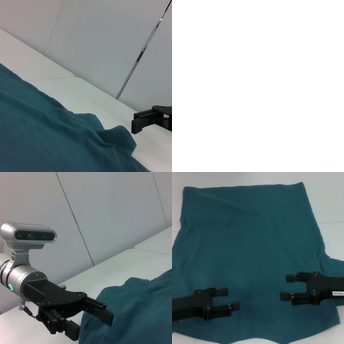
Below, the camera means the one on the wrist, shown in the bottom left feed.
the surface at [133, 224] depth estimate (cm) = 93.7
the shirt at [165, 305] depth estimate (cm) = 45.0
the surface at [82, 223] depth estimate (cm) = 86.8
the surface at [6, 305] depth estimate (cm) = 83.5
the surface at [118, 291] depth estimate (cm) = 58.3
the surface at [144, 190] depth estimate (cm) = 92.2
